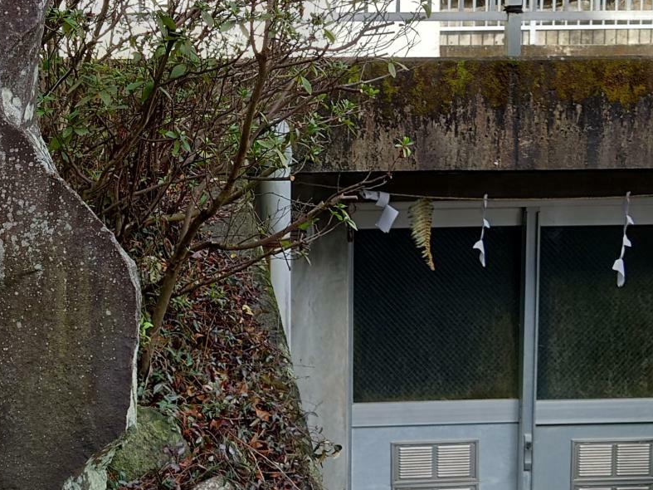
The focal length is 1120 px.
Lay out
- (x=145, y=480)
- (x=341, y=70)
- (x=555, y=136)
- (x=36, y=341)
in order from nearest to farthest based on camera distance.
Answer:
(x=36, y=341)
(x=145, y=480)
(x=341, y=70)
(x=555, y=136)

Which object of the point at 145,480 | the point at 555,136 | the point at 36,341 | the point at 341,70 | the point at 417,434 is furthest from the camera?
the point at 417,434

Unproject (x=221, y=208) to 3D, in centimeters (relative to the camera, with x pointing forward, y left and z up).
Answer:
(409, 39, 13)

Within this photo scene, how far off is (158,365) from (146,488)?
62cm

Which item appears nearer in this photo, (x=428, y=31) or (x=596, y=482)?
(x=428, y=31)

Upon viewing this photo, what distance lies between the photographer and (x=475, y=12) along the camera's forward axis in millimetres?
5229

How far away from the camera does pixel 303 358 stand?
6.90 m

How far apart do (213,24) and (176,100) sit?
0.88 ft

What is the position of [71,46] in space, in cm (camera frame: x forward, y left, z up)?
(343, 80, 63)

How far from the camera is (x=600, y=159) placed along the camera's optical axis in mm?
5355

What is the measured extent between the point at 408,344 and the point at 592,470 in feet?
4.77

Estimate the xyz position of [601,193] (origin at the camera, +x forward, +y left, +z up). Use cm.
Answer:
(693, -164, 32)

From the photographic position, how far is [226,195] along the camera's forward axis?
3279 mm

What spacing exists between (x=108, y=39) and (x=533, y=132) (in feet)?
7.70

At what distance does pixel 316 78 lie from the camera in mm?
3805

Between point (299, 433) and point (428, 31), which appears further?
point (428, 31)

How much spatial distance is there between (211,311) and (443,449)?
330cm

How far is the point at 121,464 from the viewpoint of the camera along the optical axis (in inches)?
121

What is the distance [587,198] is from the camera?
7.01m

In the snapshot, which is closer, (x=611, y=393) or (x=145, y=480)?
(x=145, y=480)

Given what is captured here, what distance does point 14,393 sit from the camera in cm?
229

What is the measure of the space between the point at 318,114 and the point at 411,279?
2654 mm

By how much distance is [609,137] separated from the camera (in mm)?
5331
